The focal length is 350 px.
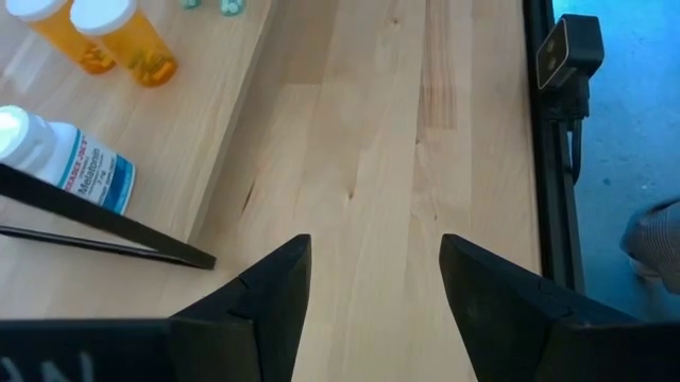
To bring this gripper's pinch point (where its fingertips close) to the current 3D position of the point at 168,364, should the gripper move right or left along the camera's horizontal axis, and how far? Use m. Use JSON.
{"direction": "left", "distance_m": 0.029}

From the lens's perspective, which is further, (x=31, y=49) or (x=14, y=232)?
(x=31, y=49)

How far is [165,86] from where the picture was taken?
296 mm

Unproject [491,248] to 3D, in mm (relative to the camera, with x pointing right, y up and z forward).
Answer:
(112, -41, 259)

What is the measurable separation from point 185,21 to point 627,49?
154.5cm

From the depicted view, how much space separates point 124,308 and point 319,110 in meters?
0.233

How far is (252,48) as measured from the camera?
302 mm

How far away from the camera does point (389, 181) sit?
28.8cm

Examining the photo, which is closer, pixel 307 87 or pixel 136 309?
pixel 136 309

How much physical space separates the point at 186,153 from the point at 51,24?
5.77 inches

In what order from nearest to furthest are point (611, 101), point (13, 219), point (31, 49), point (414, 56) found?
point (13, 219)
point (414, 56)
point (31, 49)
point (611, 101)

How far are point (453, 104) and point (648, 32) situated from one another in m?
1.498

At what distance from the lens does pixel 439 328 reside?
0.241 metres

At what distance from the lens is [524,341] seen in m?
0.063

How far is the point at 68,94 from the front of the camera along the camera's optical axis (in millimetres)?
305

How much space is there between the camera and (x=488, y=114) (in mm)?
304

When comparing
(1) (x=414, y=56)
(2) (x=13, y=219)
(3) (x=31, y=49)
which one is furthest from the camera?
(3) (x=31, y=49)

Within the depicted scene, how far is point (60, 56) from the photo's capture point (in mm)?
395

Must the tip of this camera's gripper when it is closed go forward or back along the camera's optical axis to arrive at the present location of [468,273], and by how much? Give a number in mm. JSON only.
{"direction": "back", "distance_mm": 24}

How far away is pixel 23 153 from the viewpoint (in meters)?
0.185

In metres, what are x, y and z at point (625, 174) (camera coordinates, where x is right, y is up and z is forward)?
(0.877, 0.062, 1.056)

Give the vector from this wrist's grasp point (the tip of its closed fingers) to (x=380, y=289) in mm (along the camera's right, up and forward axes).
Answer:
(18, -51, 146)

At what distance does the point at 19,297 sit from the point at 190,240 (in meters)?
0.177

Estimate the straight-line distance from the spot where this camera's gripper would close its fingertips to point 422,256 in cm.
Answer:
16.2

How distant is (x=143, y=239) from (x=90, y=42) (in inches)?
8.17

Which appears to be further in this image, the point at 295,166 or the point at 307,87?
the point at 307,87

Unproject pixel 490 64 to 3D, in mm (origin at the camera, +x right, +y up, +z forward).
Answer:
(140, 124, 325)
